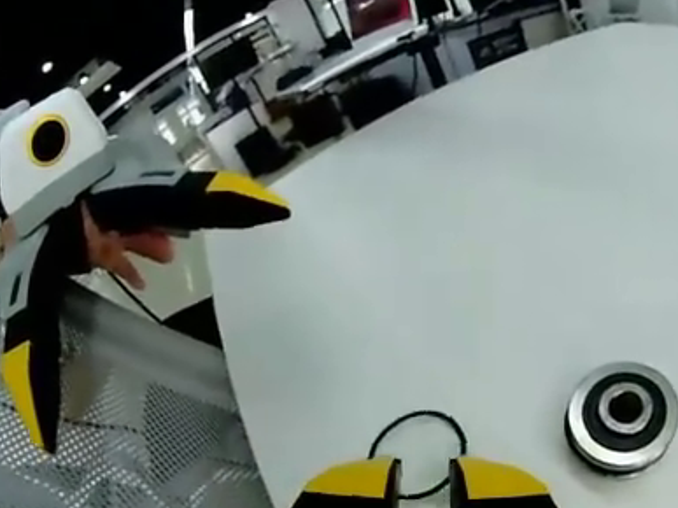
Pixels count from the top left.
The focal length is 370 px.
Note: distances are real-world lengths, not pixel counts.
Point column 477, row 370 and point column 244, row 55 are 371 centimeters apart.
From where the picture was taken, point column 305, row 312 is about 25 centimeters away.
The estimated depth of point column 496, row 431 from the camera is 13 centimeters.
